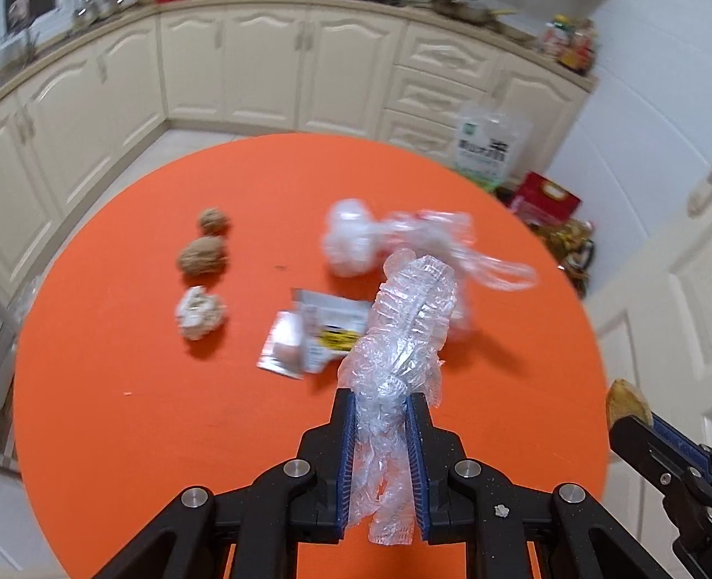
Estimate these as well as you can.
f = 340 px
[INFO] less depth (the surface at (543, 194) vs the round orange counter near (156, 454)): round orange counter near (156, 454)
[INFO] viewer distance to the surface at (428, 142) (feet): 5
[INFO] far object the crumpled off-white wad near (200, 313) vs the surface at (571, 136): surface at (571, 136)
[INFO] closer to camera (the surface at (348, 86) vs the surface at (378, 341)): surface at (378, 341)
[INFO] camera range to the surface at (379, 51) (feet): 4
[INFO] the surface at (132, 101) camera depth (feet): 4
